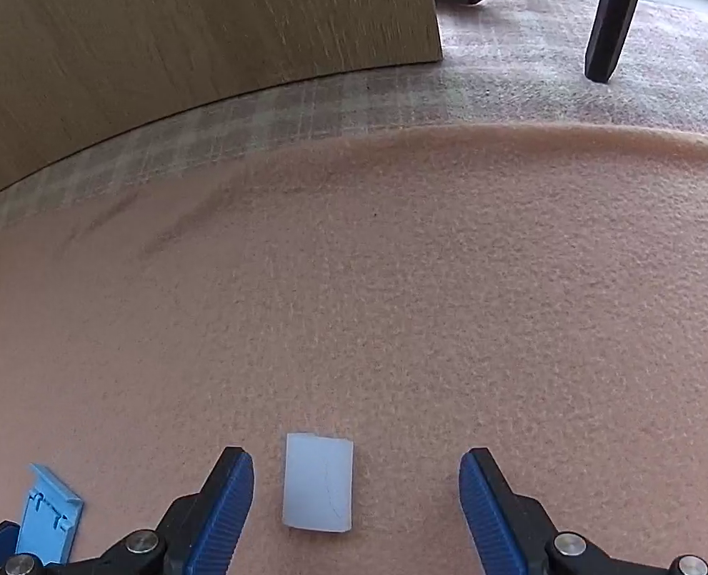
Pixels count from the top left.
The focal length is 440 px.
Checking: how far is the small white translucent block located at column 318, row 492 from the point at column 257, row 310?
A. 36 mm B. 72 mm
B

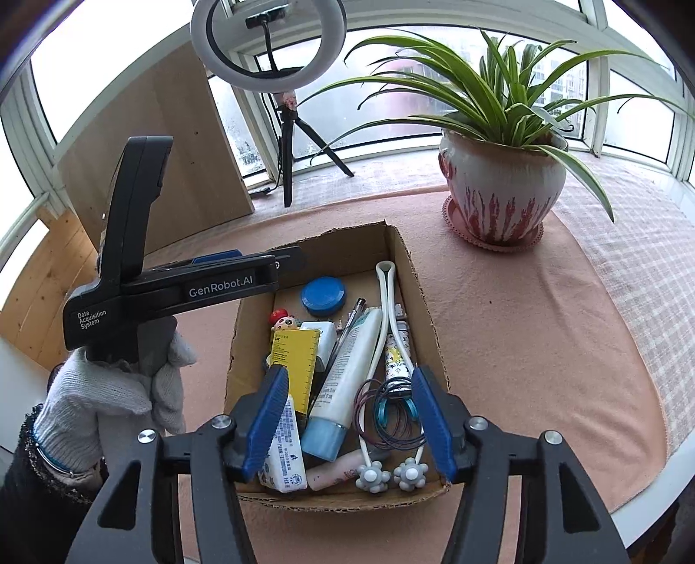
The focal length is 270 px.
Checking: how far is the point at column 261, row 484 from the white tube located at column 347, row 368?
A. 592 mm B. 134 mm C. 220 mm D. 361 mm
B

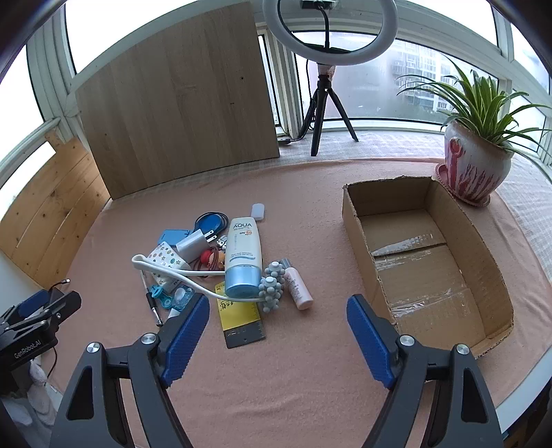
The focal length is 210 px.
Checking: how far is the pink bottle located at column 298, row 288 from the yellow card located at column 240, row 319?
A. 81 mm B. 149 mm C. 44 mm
A

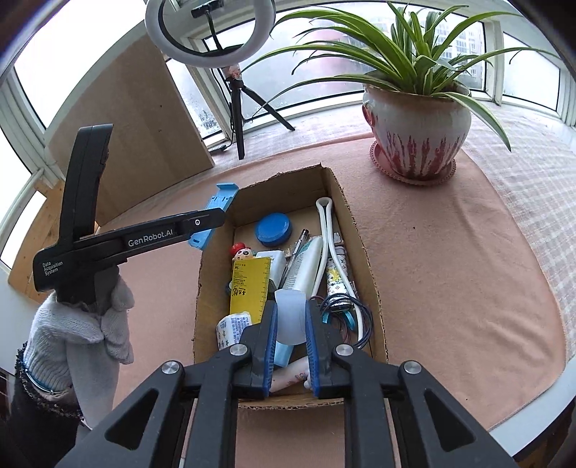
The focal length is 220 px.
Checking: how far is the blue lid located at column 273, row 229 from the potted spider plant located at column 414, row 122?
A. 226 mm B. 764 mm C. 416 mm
A

